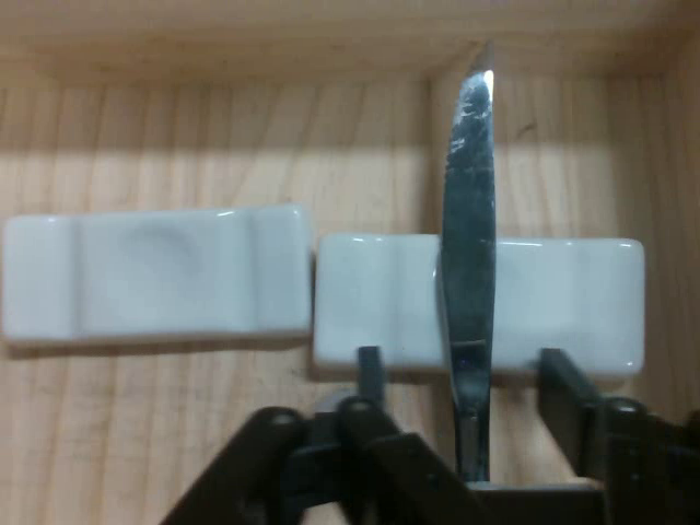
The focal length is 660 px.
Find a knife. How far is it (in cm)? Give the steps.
Location: (467, 218)
Opposite edges: (441, 266), (494, 266)
Apparent size = 494 - 441 = 53 px
Real size: about 1.7 cm
Distance = focal length * real size / apparent size = 660 * 1.7 / 53 = 21.2 cm
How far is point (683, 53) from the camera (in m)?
0.242
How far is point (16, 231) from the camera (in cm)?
23.2
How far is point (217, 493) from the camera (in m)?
0.102
